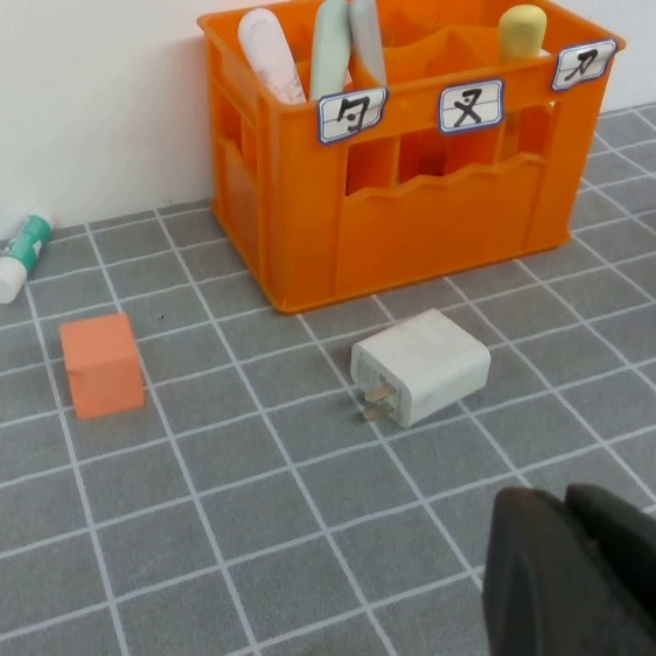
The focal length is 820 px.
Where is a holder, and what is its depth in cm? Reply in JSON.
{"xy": [401, 151], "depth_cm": 45.2}
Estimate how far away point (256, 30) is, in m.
0.430
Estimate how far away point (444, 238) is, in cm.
49.1
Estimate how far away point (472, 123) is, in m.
0.439
